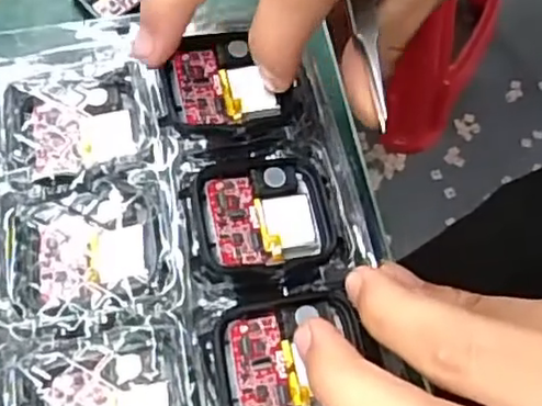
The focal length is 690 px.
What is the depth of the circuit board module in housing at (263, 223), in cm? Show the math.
Edge pixels: (200, 240), (329, 213)
Actual span ≈ 4.2 cm
Span in pixels = √((329 - 200)² + (240 - 213)²) = 132 px
Distance = focal length · actual span / span in pixels = 690 · 4.2 / 132 = 22.0 cm
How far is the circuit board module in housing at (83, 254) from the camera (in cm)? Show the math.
Edge pixels: (4, 251), (160, 251)
Actual span ≈ 5.0 cm
Span in pixels = 160 - 4 = 156 px
Distance = focal length · actual span / span in pixels = 690 · 5.0 / 156 = 22.1 cm
